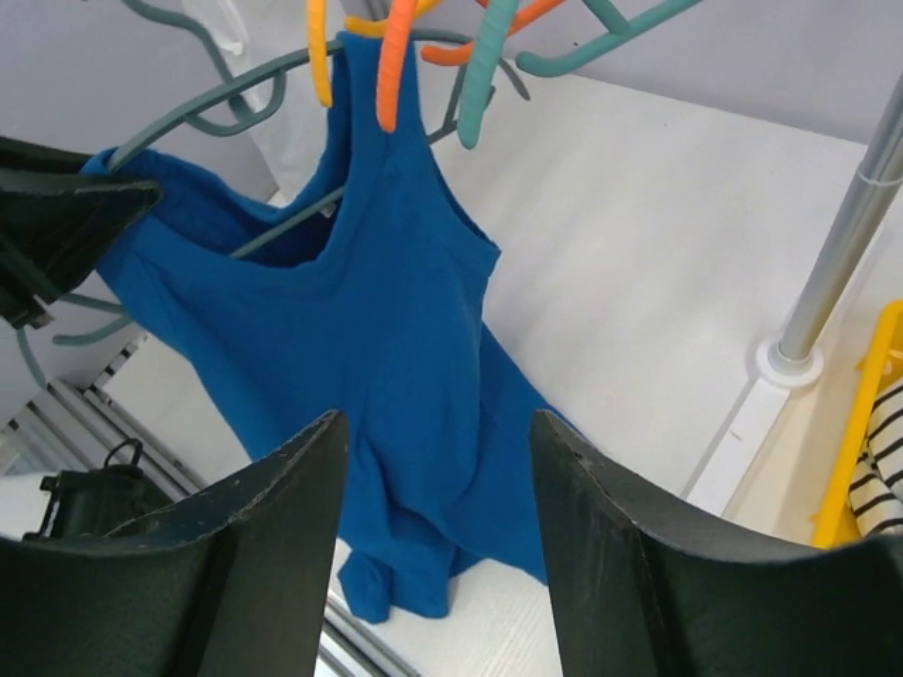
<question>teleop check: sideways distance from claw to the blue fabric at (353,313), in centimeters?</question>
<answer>From here, 6.7 centimeters to the left.</answer>
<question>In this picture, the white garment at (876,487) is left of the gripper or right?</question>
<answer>Should be right.</answer>
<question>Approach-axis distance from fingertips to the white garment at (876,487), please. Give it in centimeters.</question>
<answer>The white garment at (876,487): 10.4 centimeters.</answer>
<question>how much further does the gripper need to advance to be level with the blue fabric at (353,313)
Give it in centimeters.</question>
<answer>Looks like 19.3 centimeters.</answer>
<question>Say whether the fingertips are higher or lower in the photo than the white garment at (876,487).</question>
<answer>The fingertips are higher in the photo.</answer>
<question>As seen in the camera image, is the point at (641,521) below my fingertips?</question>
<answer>Yes.</answer>
